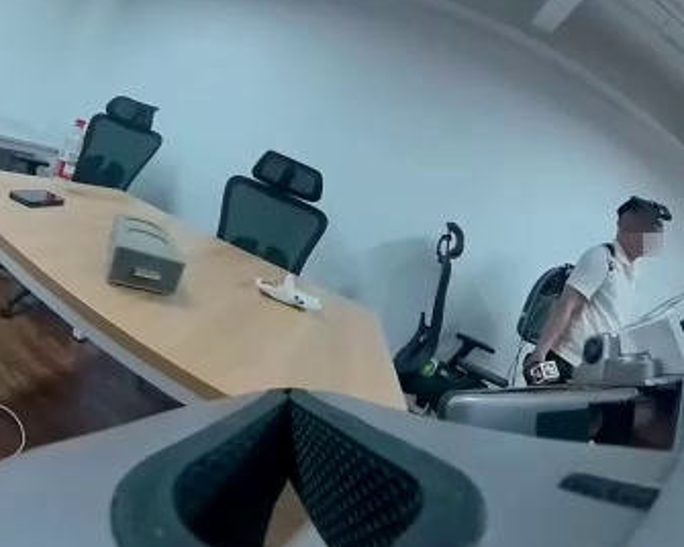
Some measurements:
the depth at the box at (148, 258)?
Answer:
0.42 metres.
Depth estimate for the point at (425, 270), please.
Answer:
1.91 metres.
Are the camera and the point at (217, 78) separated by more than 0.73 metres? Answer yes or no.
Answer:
Yes.
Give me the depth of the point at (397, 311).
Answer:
1.93 metres.
